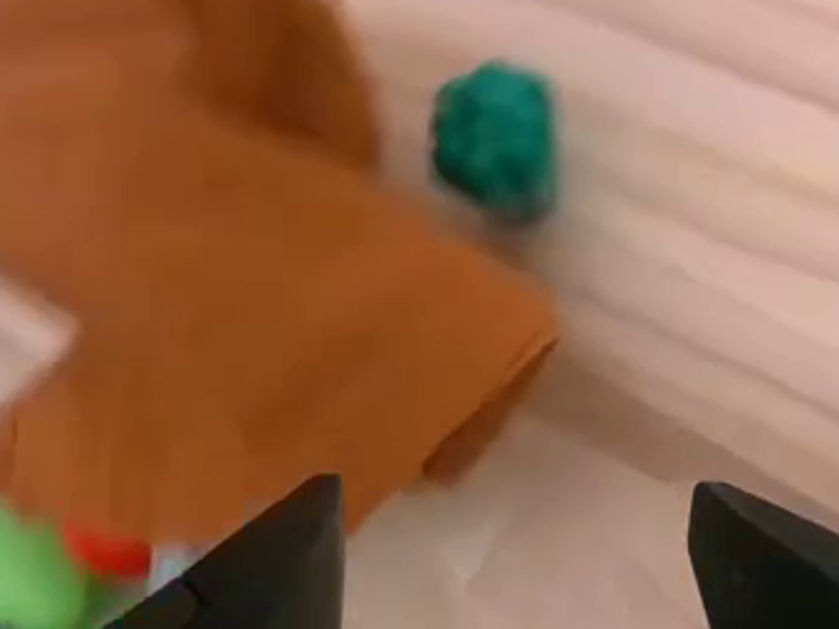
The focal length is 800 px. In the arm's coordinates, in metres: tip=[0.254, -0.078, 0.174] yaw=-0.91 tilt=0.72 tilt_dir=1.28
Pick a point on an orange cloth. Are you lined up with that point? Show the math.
Orange cloth: pixel (90, 97)
Going straight down, the gripper lands at: (720, 538)
Offset right in the picture ≈ -0.080 m
Offset up in the picture ≈ 0.079 m
Picture right, in the arm's axes = (cos(yaw), sin(yaw)) = (cos(-0.91), sin(-0.91)) = (0.614, -0.790)
Picture up, in the arm's axes = (-sin(yaw), cos(yaw)) = (0.790, 0.614)
Move = offset right × picture right + offset up × picture up = -0.080 × (0.614, -0.790) + 0.079 × (0.790, 0.614) = (0.013, 0.112) m
Target = tip + move = (0.254, -0.078) + (0.013, 0.112) = (0.267, 0.034) m
Distance to move = √(0.013² + 0.112²) = 0.113 m
Lined up (within 0.02 m)? 0.113 ≥ 0.02, so no
